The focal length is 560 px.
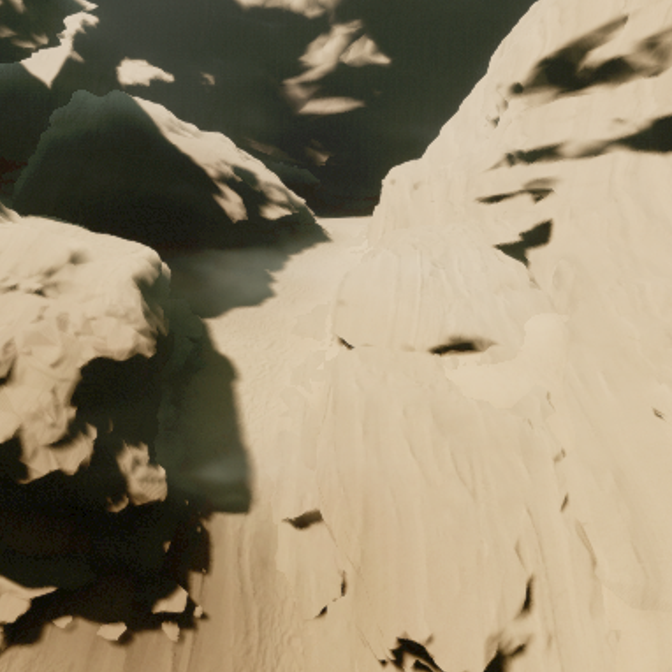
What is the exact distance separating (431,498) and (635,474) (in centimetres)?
610

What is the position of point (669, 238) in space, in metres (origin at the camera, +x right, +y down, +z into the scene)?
(14.86, -4.55, 26.02)

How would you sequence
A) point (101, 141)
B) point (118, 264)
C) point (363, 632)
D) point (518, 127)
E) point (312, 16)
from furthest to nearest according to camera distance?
1. point (312, 16)
2. point (101, 141)
3. point (518, 127)
4. point (118, 264)
5. point (363, 632)

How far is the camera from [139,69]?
58.0 meters

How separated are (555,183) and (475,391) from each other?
51.1ft

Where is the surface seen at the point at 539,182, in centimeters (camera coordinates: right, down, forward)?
(1153, -895, 3217)

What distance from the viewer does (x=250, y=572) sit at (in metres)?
19.8

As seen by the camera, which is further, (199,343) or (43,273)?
(199,343)

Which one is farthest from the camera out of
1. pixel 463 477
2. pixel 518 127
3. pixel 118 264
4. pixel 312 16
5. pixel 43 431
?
pixel 312 16

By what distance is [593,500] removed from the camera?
18066 millimetres

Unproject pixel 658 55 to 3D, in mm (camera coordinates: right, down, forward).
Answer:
(15214, -13363, 26205)

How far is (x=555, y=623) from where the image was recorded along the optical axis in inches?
641

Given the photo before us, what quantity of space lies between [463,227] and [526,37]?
11.5m

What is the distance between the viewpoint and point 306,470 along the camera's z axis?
2304 cm

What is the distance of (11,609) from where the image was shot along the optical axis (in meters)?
15.4

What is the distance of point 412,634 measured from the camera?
624 inches

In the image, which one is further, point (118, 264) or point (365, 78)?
point (365, 78)

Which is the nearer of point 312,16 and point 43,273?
point 43,273

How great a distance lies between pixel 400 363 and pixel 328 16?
56904 millimetres

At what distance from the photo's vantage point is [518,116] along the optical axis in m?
32.5

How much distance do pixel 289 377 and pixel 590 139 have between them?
19981 mm

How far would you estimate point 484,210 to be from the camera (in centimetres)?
3488

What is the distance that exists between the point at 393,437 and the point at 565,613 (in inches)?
282
